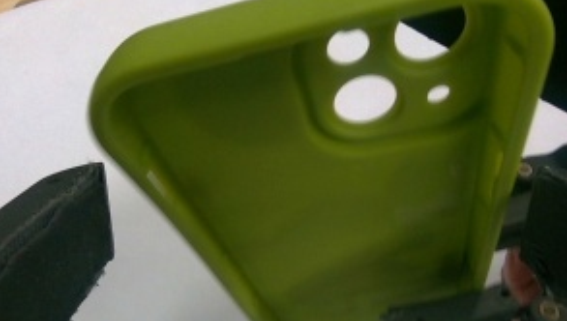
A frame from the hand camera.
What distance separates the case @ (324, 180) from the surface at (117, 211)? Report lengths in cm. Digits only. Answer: 15.4
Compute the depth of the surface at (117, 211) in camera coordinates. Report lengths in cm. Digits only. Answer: 22.9
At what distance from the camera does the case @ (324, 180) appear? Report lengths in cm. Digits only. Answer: 11.6
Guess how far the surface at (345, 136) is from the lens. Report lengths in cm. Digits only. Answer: 10.6
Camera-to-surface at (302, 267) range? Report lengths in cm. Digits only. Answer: 14.4
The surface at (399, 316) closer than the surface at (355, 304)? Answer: Yep
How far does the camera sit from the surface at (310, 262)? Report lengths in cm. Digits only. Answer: 14.2
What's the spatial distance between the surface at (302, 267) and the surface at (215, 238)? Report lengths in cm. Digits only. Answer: 3.4
